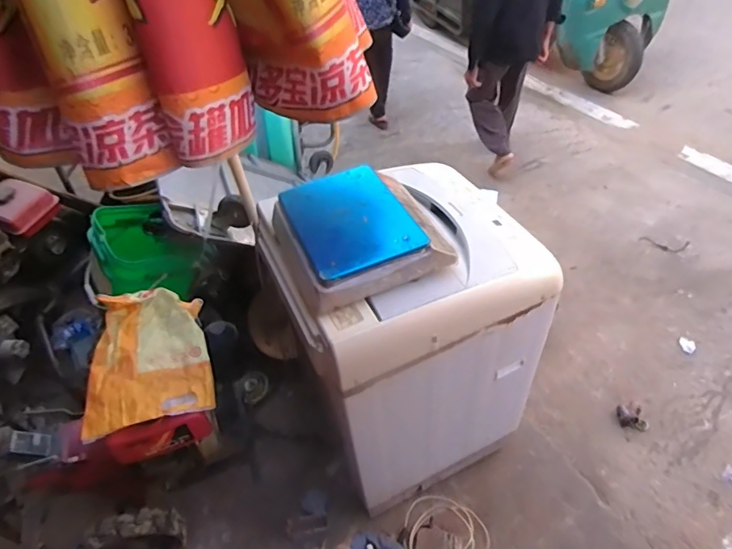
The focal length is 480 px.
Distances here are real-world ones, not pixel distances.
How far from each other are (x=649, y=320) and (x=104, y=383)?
2.122 m

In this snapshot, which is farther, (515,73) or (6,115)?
(515,73)

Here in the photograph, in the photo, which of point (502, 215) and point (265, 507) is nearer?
point (502, 215)

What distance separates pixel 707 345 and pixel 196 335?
2055 mm

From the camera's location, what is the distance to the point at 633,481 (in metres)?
1.608

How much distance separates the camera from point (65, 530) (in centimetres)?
145.7

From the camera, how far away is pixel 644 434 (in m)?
1.775

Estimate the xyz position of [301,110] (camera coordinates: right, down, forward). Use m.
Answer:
(-0.123, -0.314, 0.914)

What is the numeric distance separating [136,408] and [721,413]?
2.014m

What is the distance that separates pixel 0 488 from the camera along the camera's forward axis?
1319mm

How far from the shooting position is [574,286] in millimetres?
2285

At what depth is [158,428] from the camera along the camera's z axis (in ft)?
3.463

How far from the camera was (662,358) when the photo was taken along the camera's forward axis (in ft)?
6.512

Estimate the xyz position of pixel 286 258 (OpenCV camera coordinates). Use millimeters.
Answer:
(-172, -34, 1038)

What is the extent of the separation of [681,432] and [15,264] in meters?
2.537

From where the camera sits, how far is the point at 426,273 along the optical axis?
95.1 centimetres

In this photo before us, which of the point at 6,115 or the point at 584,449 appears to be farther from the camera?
the point at 584,449

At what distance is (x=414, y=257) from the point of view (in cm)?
91.5

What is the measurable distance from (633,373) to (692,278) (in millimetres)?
712

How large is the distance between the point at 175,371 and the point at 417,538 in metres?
0.765

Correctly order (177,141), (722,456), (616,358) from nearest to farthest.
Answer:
(177,141)
(722,456)
(616,358)

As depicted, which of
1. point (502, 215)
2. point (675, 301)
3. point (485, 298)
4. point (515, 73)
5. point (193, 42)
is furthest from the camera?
point (515, 73)

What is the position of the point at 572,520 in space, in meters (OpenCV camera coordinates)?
(0.625, 0.745, 1.450)
